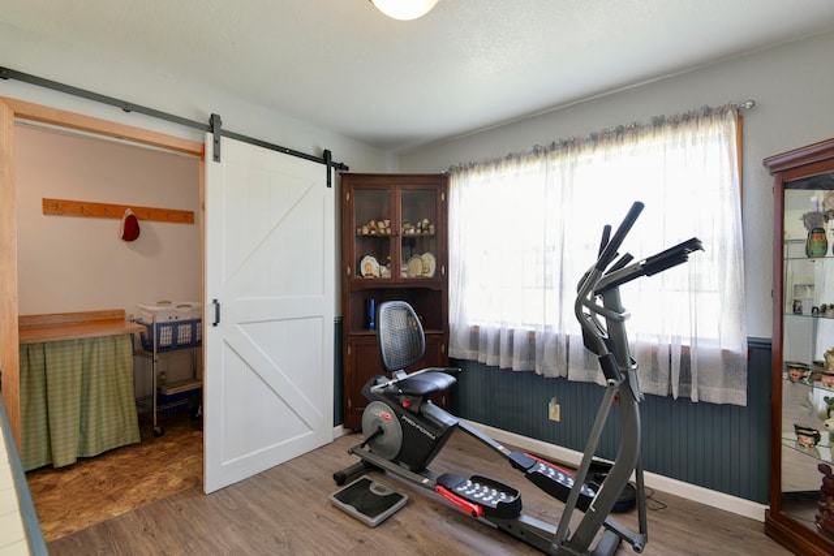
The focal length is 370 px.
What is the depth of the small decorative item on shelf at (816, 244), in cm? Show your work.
Endpoints: (816, 227), (816, 258)
True span: about 15.2 cm
Apparent span = 258 - 227 = 31 px
Distance = focal length * true span / apparent span = 370 * 15.2 / 31 = 181.4 cm
